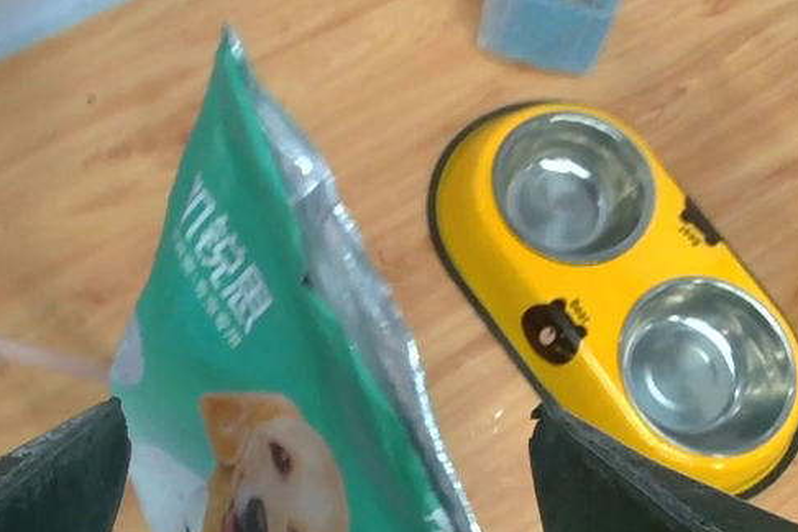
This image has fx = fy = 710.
Q: The bag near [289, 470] left of the gripper?
A: yes
Q: If the gripper moves 4 inches in the direction it points, is it still short of the bag, or not?
A: no
